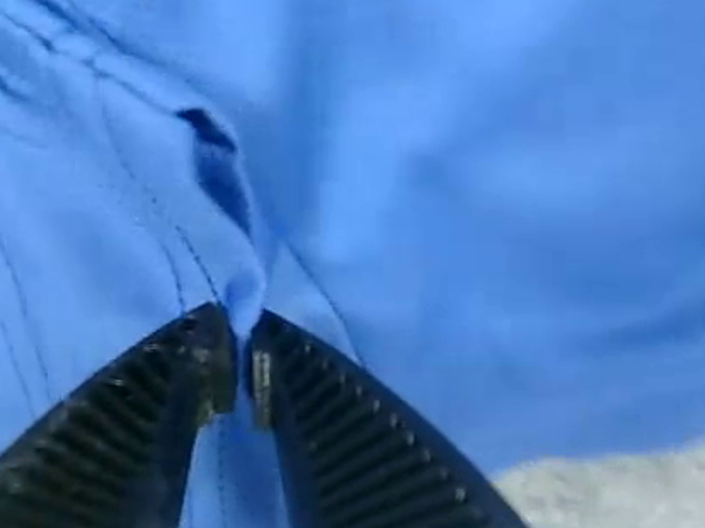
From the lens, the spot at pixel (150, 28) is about 120 mm away.
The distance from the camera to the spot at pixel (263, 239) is 137 mm.
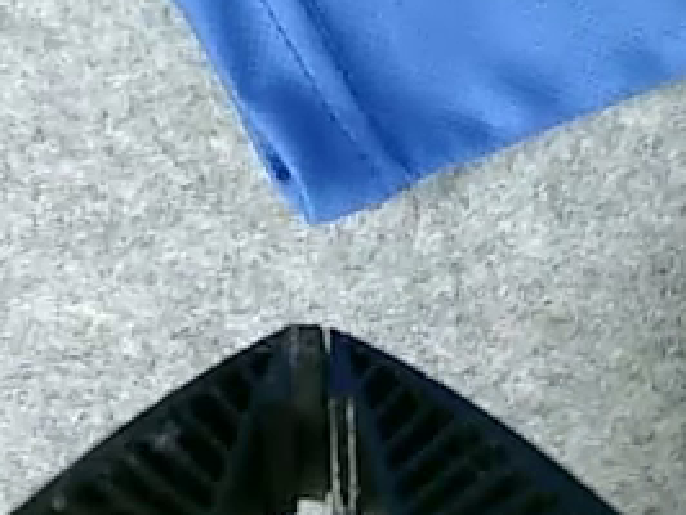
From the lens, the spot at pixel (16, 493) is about 253 mm away.
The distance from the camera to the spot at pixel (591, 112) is 205 mm.
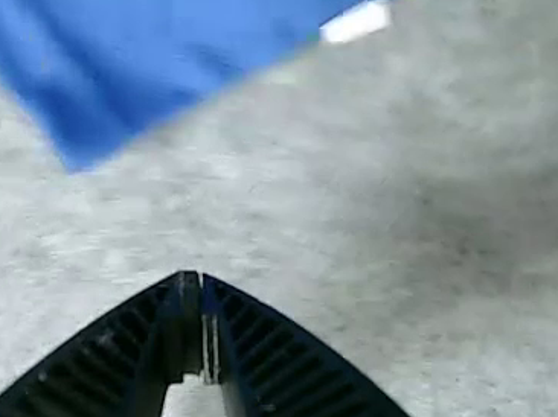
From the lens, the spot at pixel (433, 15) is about 175 mm away.
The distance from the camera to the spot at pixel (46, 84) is 178 mm.
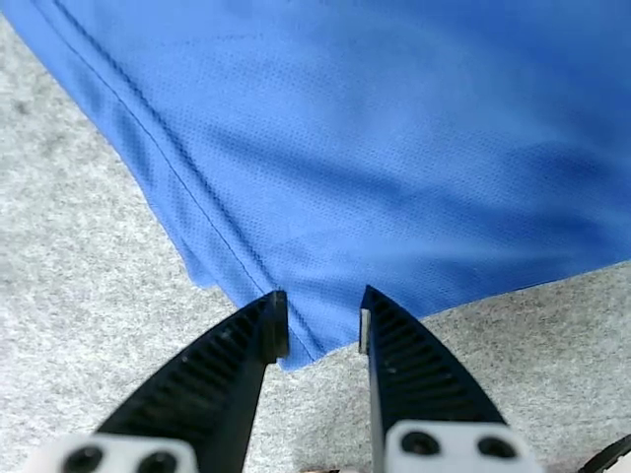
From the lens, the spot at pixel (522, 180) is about 164 mm away.
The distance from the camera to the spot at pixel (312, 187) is 166 mm.
